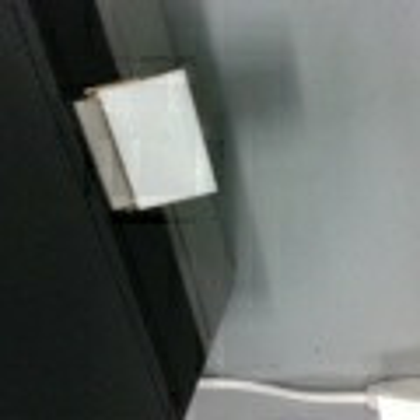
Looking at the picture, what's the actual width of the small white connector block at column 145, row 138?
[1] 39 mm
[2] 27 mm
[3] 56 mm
[1]
